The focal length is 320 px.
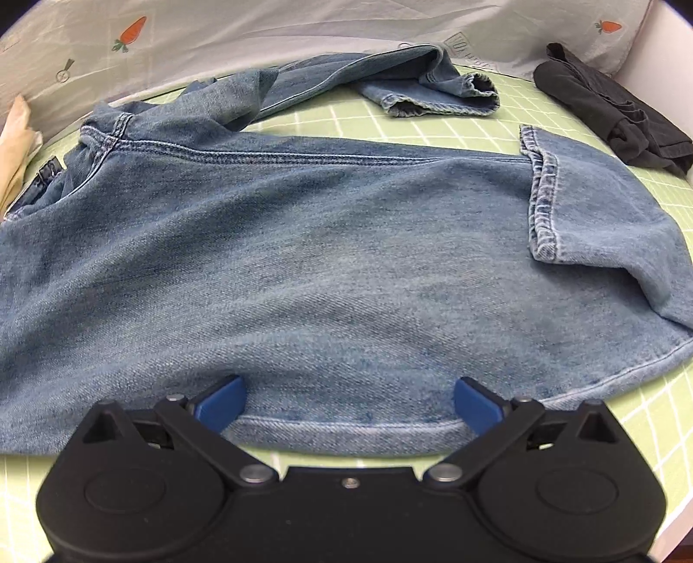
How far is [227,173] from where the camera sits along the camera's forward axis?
0.18 meters

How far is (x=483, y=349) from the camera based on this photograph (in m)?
0.14

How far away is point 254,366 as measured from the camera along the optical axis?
0.13 meters

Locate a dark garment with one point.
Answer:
(615, 121)

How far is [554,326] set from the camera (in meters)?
0.15

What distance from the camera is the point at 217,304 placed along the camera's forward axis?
142mm

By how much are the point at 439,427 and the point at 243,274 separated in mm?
115

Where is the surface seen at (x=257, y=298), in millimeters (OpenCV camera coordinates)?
(-44, -2, 144)

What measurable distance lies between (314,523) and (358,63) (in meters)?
0.37

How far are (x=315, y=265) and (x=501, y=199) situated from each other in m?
0.13

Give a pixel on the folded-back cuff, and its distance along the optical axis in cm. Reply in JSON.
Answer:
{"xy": [544, 204], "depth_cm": 17.9}

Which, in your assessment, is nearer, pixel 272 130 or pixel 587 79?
pixel 272 130

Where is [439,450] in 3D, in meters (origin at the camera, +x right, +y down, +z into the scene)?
(0.036, 0.062, 0.123)

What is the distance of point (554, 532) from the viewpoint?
3.5 cm

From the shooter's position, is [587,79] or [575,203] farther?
[587,79]

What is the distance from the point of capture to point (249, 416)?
0.403 ft

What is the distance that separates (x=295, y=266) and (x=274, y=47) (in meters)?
0.45

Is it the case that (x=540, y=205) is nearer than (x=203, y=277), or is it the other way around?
(x=203, y=277)

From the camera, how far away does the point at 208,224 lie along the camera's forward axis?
157 millimetres
